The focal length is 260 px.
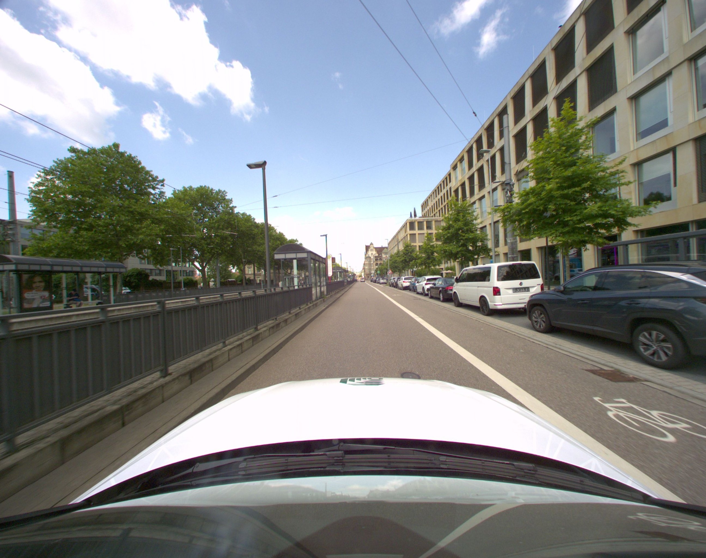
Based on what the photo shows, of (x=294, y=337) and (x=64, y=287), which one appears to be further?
(x=64, y=287)

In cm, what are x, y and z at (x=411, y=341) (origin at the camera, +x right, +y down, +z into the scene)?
(131, 154, 647)

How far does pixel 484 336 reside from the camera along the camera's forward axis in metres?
6.84

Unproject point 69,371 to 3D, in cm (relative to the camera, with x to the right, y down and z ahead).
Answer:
(-246, 79, 225)

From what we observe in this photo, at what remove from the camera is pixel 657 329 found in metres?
4.17

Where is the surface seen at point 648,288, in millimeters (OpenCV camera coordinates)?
(4814, 182, 4377)

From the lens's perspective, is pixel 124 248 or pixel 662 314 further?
pixel 124 248

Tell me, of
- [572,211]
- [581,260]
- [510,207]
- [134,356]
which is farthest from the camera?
[581,260]

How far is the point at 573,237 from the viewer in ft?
35.9

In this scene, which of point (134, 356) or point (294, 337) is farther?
point (294, 337)

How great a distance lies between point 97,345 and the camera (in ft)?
8.22

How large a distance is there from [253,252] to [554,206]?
54.3 m

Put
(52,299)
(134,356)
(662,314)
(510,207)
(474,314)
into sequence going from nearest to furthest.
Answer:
(134,356), (662,314), (474,314), (510,207), (52,299)

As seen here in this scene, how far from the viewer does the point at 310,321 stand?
9.34 metres

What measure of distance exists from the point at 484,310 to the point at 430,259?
26.7m

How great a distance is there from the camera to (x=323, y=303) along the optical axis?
15.0 metres

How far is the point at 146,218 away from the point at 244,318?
3069 centimetres

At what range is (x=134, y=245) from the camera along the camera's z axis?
30.2 meters

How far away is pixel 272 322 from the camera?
742cm

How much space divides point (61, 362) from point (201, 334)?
74.8 inches

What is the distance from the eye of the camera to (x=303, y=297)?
11.1 metres

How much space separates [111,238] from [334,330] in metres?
30.1

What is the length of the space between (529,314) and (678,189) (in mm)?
13101
